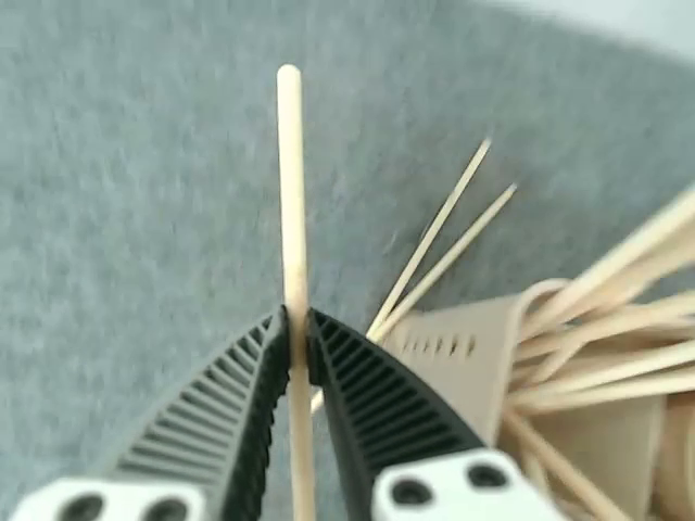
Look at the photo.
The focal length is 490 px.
Q: 30 cm — is the single wooden chopstick at x=290, y=185 closer than that to the camera? Yes or no?
A: yes
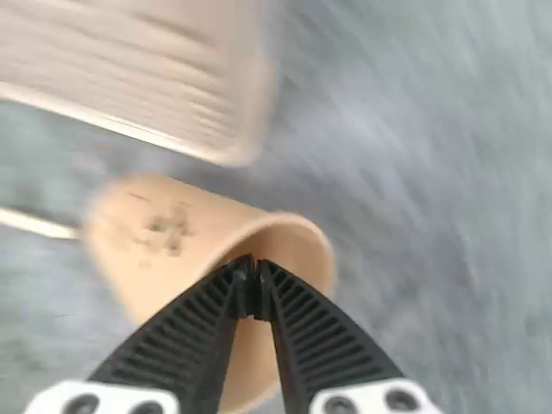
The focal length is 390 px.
Q: 9 cm — is the spot at pixel x=357, y=183 closer than that to the camera? Yes or no?
A: no
